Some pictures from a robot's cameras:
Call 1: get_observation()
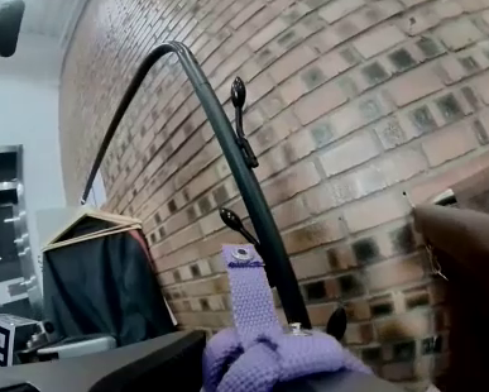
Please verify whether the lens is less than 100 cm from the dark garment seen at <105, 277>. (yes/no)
Yes

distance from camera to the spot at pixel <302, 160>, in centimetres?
42.2 cm

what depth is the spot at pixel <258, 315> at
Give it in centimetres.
8.3 cm

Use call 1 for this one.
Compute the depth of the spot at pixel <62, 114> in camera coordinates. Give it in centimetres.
193.0 cm

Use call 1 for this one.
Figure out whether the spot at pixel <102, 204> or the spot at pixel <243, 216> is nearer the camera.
The spot at pixel <243, 216>

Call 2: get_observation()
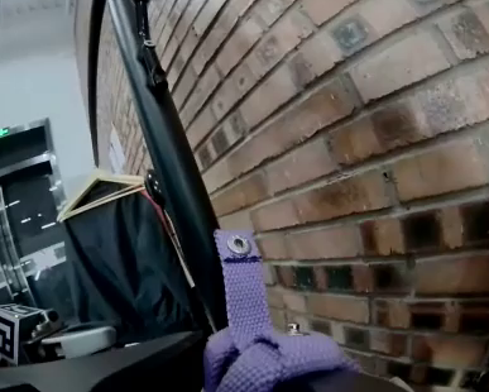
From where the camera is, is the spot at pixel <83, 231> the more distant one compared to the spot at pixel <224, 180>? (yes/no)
Yes

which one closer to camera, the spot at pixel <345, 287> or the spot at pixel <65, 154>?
The spot at pixel <345, 287>

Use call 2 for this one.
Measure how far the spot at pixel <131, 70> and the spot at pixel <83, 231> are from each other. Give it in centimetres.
80.0 cm

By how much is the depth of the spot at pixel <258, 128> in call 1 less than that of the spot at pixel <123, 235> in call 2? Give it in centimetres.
18.0 cm

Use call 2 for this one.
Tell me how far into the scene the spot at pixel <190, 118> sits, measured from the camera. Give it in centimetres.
46.6 cm

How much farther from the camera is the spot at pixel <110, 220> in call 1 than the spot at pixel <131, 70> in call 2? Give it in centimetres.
58.8 cm

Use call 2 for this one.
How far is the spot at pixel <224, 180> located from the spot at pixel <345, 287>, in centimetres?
31.6 cm

